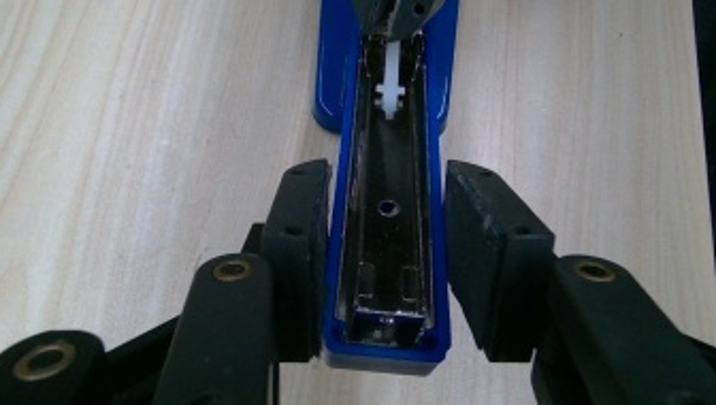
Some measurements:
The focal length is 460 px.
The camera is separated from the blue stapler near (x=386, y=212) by 0.091 m.
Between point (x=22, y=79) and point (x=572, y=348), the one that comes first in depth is point (x=572, y=348).
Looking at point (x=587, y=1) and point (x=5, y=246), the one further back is point (x=587, y=1).
